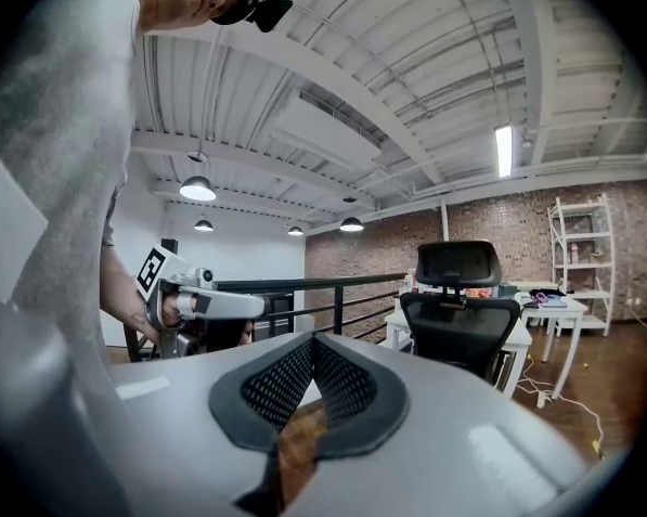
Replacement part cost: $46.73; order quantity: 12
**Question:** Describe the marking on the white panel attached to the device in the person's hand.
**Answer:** It is a black square with a white blocky pattern inside, like a fiducial marker.

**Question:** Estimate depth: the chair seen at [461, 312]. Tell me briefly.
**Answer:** 0.54 metres.

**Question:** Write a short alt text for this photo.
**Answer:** Fisheye view past dark gripper fingers of a person holding a device in a brick-walled workspace.

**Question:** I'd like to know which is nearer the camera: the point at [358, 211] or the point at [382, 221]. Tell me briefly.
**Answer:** The point at [382, 221].

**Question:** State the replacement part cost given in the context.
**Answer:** $46.73

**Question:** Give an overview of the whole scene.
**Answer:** A wide-angle view shows a loft-like room with a white beamed ceiling, a brick wall and a wooden floor. A person in a grey top stands on the left holding a gripper-like device, with dark gripper fingers in the foreground. Behind them are a black railing, an office chair, white desks and a white shelf unit.

